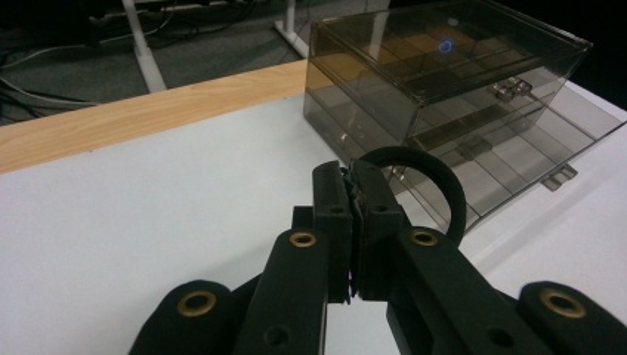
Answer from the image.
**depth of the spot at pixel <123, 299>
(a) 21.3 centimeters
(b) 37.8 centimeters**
a

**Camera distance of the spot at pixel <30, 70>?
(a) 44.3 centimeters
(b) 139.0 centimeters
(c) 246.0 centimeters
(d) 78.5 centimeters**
b

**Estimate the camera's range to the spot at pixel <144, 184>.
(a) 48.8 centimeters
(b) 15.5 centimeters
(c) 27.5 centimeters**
c

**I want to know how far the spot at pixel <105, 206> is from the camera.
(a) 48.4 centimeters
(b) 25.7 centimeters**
b

